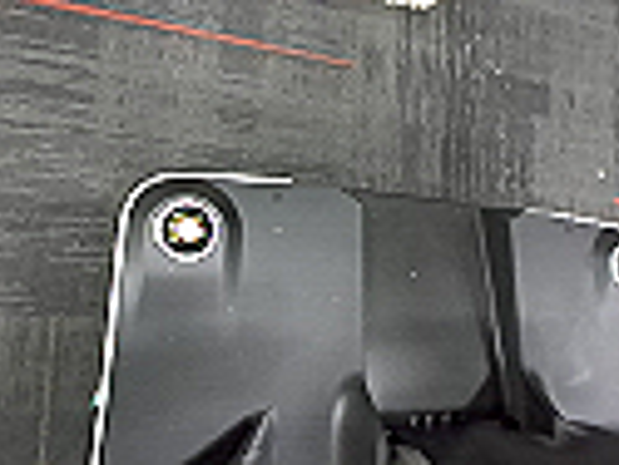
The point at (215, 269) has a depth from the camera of 40.9 centimetres.
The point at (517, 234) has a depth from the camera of 52.6 centimetres.
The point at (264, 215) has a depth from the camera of 42.8 centimetres.
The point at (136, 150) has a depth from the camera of 65.2 centimetres.
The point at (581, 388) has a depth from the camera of 50.5 centimetres.
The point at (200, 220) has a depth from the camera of 40.9 centimetres.
